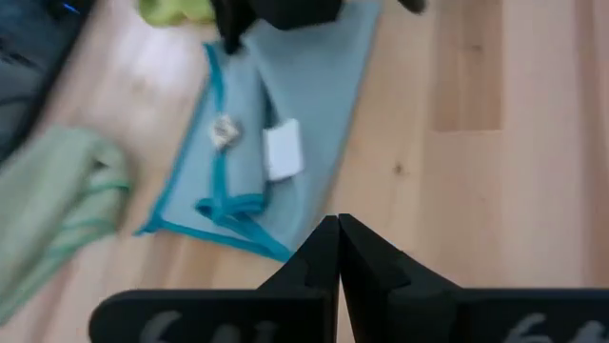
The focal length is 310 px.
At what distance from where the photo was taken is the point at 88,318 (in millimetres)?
263

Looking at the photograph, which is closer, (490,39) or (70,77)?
(490,39)

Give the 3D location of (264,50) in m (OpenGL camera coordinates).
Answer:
(-0.037, 0.107, -0.265)

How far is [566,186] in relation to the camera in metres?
0.152

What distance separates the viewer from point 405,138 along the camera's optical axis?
0.197 m

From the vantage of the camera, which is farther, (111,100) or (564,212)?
(111,100)

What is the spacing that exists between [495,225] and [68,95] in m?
0.539

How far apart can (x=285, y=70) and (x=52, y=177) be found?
10.55 inches

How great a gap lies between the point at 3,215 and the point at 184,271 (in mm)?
233

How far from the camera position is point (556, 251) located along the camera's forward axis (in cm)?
14.5

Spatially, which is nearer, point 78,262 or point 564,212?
point 564,212

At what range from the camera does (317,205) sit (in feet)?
0.679

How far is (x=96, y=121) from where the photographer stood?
376mm

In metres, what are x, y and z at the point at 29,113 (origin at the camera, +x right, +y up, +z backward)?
(-0.396, 0.087, -0.435)

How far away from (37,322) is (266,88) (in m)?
0.309

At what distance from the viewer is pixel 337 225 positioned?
0.310ft

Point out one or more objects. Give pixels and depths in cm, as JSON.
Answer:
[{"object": "white label", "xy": [283, 151], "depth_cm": 22.2}]

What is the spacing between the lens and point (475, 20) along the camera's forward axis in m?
0.205
